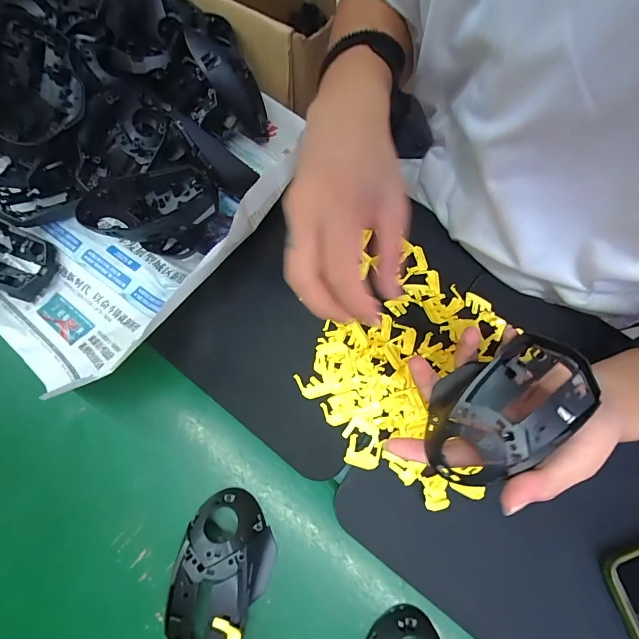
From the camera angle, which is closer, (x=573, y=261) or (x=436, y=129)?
(x=573, y=261)

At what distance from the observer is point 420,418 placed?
0.314 metres

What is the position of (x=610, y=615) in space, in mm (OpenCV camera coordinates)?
(244, 249, 304)

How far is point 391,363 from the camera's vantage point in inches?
13.47

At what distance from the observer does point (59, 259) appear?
36.0 cm

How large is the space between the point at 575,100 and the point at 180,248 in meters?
0.337

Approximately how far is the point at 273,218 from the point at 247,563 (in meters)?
0.303

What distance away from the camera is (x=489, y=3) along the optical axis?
0.712 ft

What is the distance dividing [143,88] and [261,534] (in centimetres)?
41.9

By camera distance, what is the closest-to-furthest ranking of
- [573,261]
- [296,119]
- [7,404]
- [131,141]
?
[573,261] → [7,404] → [131,141] → [296,119]

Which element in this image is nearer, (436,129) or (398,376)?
(398,376)

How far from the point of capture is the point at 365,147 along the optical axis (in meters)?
0.236

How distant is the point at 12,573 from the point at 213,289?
0.283 m

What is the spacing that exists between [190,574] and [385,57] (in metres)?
0.406

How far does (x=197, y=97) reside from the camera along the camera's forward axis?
0.388 meters

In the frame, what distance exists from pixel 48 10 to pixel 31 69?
0.083 metres

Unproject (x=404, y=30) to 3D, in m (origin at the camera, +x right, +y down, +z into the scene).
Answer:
(0.072, -0.245, 0.307)

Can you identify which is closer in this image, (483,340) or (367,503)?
(367,503)

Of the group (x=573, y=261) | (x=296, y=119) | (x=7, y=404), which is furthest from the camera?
(x=296, y=119)

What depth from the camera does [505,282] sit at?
0.376 m

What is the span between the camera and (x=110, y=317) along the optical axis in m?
0.341

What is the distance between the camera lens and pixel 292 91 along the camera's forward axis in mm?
454

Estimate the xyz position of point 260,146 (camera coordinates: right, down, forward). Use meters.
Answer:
(-0.068, -0.201, 0.422)
